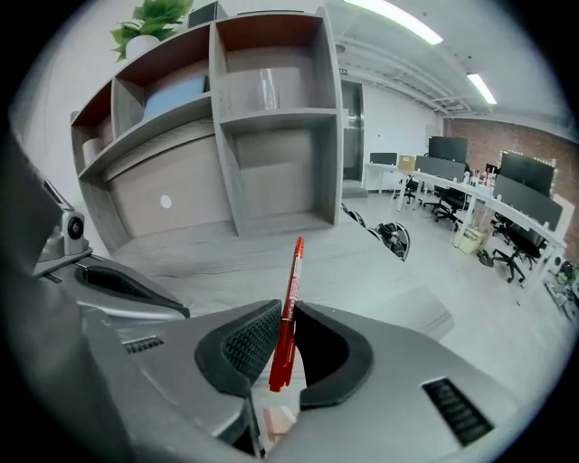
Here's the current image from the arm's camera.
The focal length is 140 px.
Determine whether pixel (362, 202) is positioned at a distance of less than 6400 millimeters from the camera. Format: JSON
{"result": true}
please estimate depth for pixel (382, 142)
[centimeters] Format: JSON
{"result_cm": 255}
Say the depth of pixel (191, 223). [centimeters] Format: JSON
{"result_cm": 44}
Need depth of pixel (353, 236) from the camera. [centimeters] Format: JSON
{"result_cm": 31}
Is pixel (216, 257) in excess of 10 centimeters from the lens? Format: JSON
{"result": true}
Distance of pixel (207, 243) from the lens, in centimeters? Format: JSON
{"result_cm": 33}
